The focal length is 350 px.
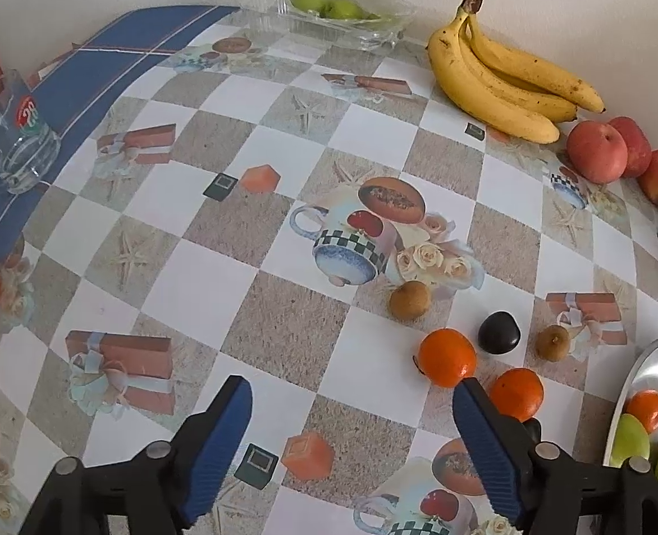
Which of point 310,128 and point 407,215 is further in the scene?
point 310,128

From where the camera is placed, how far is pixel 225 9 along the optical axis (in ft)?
1.335

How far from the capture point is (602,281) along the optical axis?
9.54 inches

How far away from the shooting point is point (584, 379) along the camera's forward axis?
206 millimetres

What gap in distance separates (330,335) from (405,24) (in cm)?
32.6

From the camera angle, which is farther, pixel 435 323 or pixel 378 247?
pixel 378 247

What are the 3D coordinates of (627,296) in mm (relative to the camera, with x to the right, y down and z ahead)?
(284, 22, 237)

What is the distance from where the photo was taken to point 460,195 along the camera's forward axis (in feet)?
0.869

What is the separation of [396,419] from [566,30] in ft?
1.534

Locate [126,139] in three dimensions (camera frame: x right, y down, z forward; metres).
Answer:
(-0.197, -0.126, 0.276)

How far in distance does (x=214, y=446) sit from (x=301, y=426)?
0.397 feet

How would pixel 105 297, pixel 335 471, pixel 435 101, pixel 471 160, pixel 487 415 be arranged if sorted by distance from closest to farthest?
pixel 487 415
pixel 335 471
pixel 105 297
pixel 471 160
pixel 435 101

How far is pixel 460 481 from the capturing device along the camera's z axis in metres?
0.176

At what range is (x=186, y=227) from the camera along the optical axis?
0.241 meters

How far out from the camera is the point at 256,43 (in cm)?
35.3

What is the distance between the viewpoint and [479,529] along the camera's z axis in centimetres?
16.0

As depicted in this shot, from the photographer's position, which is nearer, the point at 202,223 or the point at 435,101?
the point at 202,223

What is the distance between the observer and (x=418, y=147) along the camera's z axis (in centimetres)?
28.3

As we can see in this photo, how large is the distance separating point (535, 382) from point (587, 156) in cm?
25.4

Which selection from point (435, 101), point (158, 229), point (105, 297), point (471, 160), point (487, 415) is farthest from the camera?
point (435, 101)

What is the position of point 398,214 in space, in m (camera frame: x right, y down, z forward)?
(0.053, -0.040, 0.256)

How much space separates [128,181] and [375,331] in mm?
239

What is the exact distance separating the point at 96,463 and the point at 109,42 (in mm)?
568
